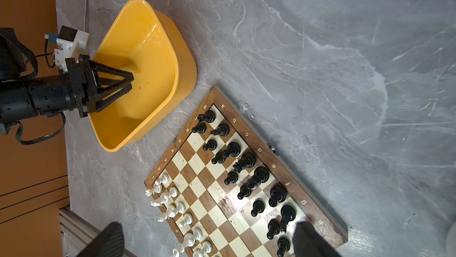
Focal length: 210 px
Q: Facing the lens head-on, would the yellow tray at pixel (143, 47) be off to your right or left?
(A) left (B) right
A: B
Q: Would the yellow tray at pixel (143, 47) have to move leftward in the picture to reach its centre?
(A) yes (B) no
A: B
